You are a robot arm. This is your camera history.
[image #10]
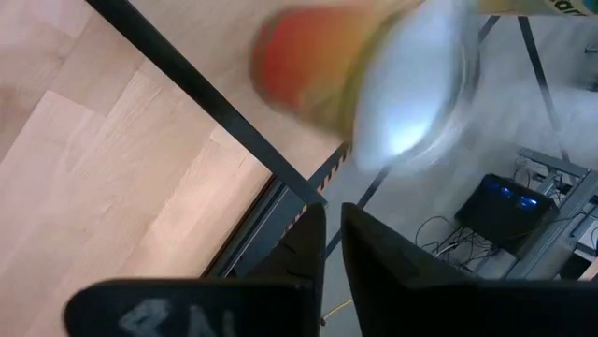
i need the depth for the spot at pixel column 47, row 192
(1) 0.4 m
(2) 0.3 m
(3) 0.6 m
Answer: 2
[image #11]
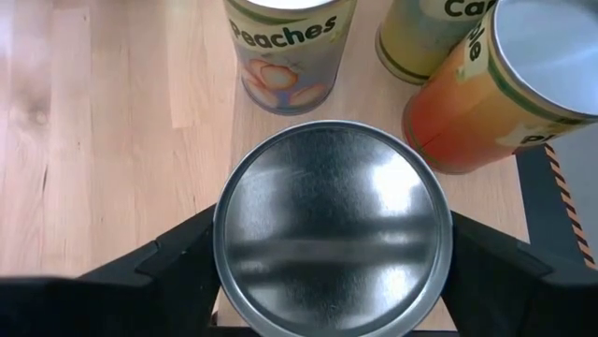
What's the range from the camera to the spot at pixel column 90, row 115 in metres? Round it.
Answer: 0.4 m
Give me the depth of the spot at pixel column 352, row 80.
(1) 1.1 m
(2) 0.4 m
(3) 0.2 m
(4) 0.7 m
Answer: 3
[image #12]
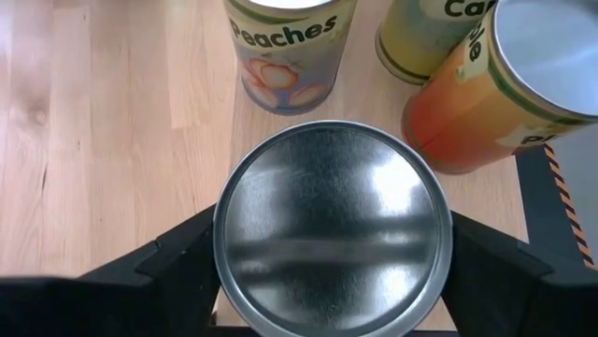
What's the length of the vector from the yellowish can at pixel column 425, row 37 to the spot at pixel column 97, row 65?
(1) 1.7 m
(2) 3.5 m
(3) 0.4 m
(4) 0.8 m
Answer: 3
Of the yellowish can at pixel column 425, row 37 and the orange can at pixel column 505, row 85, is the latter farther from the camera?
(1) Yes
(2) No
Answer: 2
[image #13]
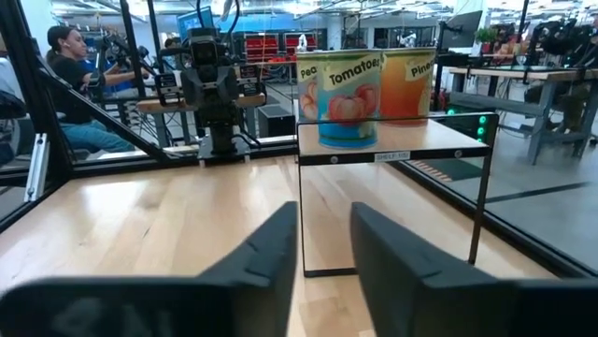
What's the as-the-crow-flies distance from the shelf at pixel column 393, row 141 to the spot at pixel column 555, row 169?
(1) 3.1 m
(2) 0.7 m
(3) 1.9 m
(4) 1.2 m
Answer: 1
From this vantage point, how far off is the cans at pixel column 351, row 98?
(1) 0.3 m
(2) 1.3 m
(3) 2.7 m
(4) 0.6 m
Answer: 1
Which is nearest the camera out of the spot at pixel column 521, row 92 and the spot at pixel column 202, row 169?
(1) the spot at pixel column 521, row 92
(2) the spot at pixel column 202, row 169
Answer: 2
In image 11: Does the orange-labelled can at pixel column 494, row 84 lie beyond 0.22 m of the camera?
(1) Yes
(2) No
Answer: 2
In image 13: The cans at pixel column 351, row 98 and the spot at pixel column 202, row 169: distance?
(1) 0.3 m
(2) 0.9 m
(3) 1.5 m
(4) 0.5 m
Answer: 4
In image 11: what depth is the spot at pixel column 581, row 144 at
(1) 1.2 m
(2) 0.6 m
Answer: 1
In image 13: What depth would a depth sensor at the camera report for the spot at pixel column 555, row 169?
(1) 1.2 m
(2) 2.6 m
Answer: 2
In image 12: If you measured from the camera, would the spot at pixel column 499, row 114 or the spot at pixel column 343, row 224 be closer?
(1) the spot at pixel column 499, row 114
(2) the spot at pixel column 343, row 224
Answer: 2
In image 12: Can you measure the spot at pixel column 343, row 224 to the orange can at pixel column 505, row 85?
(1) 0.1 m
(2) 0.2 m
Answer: 1
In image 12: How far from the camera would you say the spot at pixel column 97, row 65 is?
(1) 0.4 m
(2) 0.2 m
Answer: 1
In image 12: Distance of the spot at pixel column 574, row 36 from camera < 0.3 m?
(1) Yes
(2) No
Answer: 1
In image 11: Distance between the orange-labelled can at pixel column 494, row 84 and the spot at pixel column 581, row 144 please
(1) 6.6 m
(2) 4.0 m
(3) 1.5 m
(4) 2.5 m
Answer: 3
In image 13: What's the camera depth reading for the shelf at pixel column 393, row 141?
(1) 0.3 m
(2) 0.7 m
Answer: 1
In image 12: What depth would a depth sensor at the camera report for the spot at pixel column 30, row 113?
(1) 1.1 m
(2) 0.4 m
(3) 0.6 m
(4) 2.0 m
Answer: 2
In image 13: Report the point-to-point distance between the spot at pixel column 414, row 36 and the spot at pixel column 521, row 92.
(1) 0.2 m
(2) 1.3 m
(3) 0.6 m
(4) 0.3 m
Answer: 2
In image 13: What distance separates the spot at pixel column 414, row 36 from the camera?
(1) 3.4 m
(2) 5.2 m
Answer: 1
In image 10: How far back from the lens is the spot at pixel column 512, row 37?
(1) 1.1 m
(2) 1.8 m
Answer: 2
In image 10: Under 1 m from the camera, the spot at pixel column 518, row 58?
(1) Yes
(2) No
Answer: 2
